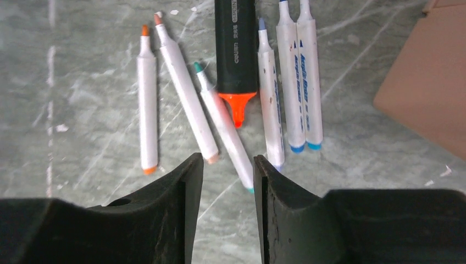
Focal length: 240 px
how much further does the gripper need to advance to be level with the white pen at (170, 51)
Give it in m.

0.064

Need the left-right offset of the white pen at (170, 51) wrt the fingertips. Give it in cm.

left by 4.0

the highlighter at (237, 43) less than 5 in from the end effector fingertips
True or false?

True

